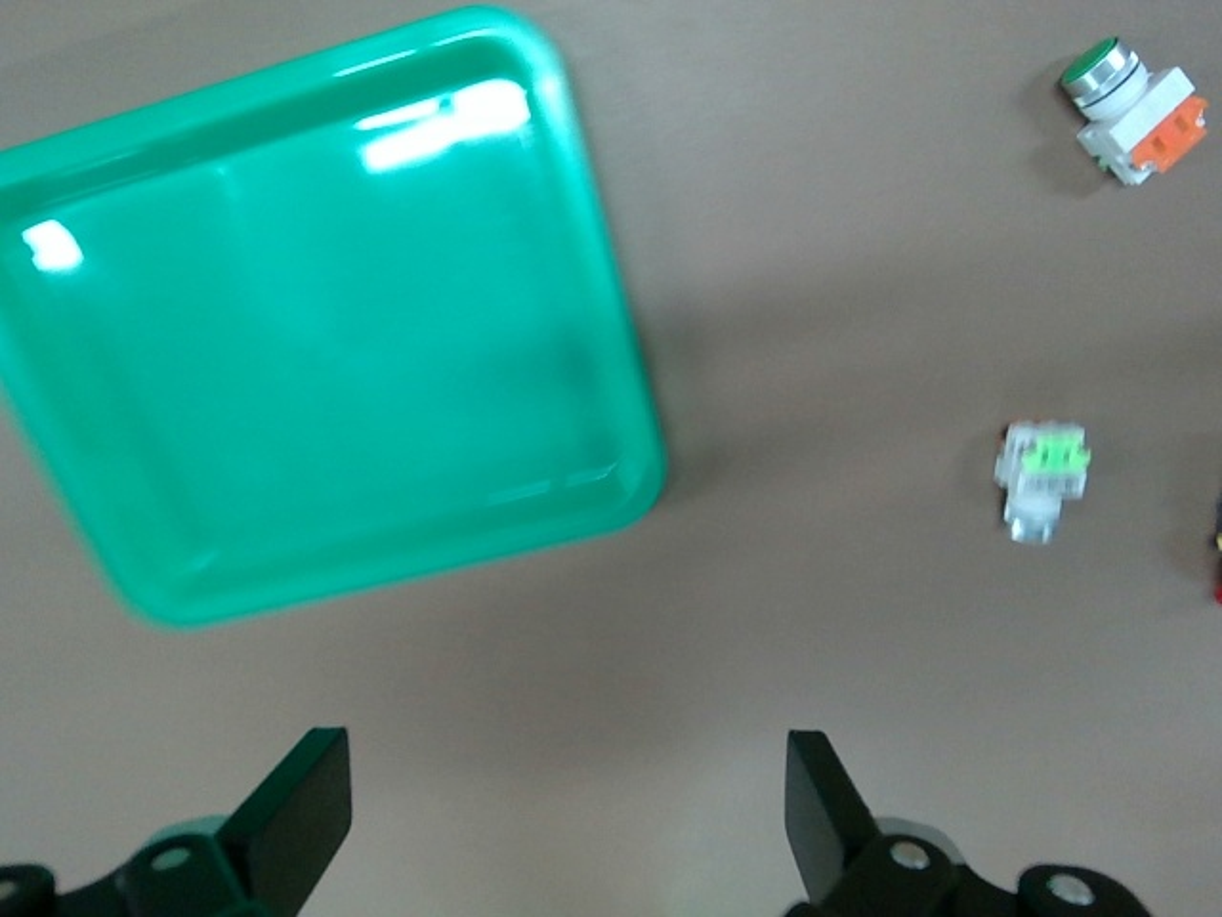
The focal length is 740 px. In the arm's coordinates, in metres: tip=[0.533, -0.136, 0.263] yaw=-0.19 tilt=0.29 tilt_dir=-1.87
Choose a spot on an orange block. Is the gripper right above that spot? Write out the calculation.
Orange block: at (1180, 128)
Where the gripper would land: (611, 401)
Gap right in the image ~ 0.271 m
Gap up in the image ~ 0.133 m
Image right, in the arm's axes = (cos(yaw), sin(yaw)) = (cos(-0.19), sin(-0.19)) = (0.982, -0.189)
Image up, in the arm's axes = (-sin(yaw), cos(yaw)) = (0.189, 0.982)
Move = gap right * image right + gap up * image up = 0.271 * (0.982, -0.189) + 0.133 * (0.189, 0.982) = (0.291, 0.079) m
Target = tip + move = (0.533, -0.136) + (0.291, 0.079) = (0.824, -0.057) m
Length of the move = sqrt(0.291**2 + 0.079**2) = 0.302 m
Lined up (within 0.02 m)? 0.302 >= 0.02, so no
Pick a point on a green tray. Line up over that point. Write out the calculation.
Green tray: at (319, 354)
Where the gripper would land: (611, 401)
Gap right in the image ~ -0.162 m
Gap up in the image ~ 0.028 m
Image right, in the arm's axes = (cos(yaw), sin(yaw)) = (cos(-0.19), sin(-0.19)) = (0.982, -0.189)
Image up, in the arm's axes = (-sin(yaw), cos(yaw)) = (0.189, 0.982)
Move = gap right * image right + gap up * image up = -0.162 * (0.982, -0.189) + 0.028 * (0.189, 0.982) = (-0.154, 0.058) m
Target = tip + move = (0.533, -0.136) + (-0.154, 0.058) = (0.379, -0.078) m
Length of the move = sqrt((-0.154)**2 + 0.058**2) = 0.165 m
Already lined up (within 0.02 m)? 0.165 >= 0.02, so no
